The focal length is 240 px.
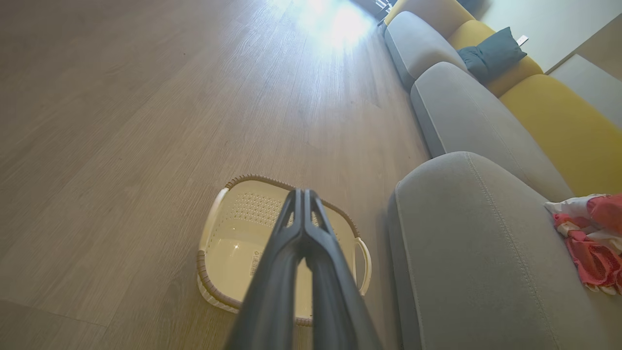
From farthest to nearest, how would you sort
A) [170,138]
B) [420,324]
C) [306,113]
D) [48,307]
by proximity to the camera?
[306,113]
[170,138]
[420,324]
[48,307]

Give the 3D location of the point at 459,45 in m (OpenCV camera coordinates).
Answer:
(1.412, -1.147, 2.193)

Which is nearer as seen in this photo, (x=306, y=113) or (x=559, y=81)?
(x=306, y=113)

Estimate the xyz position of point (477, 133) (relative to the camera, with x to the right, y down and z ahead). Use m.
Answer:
(0.751, -0.155, 1.052)

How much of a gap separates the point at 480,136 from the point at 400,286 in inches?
31.87

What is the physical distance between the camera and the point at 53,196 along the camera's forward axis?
0.409m

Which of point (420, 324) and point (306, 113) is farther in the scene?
point (306, 113)

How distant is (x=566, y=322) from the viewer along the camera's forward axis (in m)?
0.336

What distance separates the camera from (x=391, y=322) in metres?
0.597

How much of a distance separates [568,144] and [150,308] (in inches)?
71.14

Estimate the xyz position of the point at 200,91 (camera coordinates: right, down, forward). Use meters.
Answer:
(-0.338, -0.239, 0.743)

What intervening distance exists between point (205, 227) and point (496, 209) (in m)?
0.549

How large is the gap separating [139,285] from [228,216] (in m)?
0.189

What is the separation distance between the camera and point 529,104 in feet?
4.663

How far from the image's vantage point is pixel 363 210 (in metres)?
0.792

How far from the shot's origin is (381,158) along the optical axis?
104.7cm

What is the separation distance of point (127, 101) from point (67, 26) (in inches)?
12.72

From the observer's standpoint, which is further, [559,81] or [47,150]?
[559,81]

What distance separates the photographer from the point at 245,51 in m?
1.011

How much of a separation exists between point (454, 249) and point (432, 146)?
2.984 ft

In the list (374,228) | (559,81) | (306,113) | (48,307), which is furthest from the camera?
(559,81)

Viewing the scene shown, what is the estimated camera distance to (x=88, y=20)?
0.687 m

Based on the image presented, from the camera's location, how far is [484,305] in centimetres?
40.1
